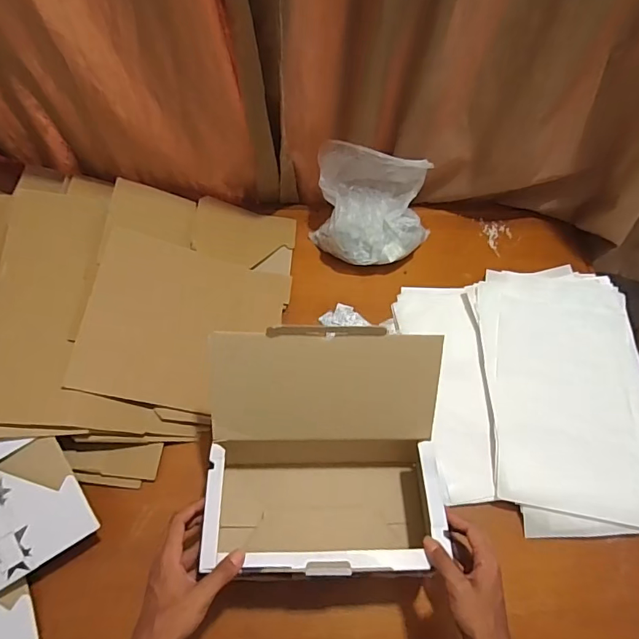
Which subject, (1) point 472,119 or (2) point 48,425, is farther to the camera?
(1) point 472,119

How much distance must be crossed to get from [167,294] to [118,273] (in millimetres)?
80

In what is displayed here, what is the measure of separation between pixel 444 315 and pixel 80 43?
2.197ft

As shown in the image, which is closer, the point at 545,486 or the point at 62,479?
the point at 62,479

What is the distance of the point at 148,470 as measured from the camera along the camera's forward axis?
2.287 feet

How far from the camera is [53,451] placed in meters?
0.625

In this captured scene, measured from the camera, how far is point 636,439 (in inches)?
28.04

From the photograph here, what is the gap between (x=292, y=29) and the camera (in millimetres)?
608

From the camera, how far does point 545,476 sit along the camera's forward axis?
68.9 cm

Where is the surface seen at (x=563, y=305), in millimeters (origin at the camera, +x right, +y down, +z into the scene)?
(432, -26, 824)

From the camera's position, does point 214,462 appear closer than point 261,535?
Yes

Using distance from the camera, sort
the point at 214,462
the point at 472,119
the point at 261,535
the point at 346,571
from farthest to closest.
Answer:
the point at 472,119 > the point at 261,535 > the point at 214,462 > the point at 346,571

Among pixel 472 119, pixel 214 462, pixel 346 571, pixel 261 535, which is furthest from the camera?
pixel 472 119

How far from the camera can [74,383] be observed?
0.661 metres

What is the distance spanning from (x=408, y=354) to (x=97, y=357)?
1.490 ft

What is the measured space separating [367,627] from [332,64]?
78.8cm

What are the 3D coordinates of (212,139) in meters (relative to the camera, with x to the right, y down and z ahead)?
(-0.175, -0.295, 0.763)

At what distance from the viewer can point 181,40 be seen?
609 millimetres

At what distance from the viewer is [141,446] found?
70.0 centimetres

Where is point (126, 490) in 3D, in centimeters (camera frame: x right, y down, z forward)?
(-28.4, 25.0, 68.2)

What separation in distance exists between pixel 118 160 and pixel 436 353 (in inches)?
24.44

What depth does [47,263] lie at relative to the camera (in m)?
0.710

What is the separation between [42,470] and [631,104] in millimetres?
970
